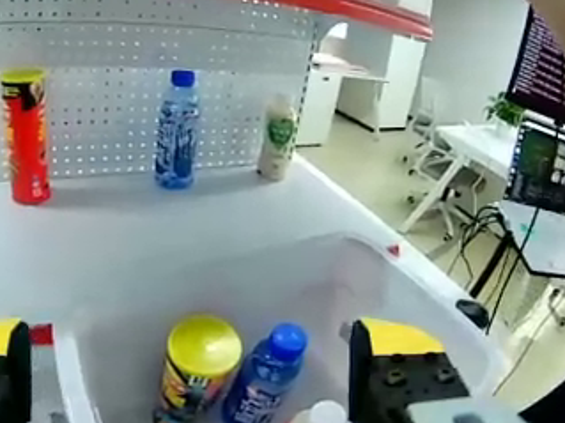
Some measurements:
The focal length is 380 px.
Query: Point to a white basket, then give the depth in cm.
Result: (390, 284), 49 centimeters
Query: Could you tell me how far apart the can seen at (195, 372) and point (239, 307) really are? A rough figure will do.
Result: ~14 centimeters.
